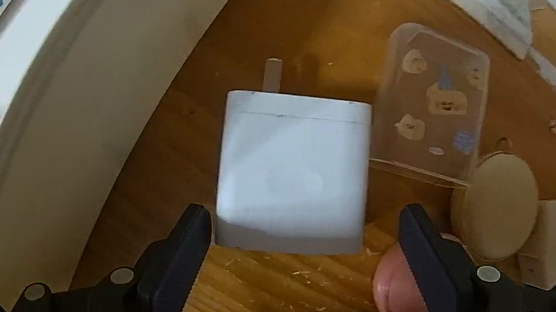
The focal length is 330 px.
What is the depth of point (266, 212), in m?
0.107
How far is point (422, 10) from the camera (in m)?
0.157
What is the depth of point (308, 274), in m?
0.133
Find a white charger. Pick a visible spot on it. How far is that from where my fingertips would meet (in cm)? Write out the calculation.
Where the fingertips would meet: at (301, 209), depth ≈ 13.1 cm
White charger: at (293, 175), depth ≈ 10.9 cm
Forward = object depth - fingertip depth = 10.9 - 13.1 = -2.2 cm
Right of the fingertips ≈ -0.3 cm
Down from the fingertips ≈ -1.7 cm
Distance = sqrt(forward^2 + right^2 + down^2) = sqrt((-2.2)^2 + (-0.3)^2 + (-1.7)^2) = 2.8 cm
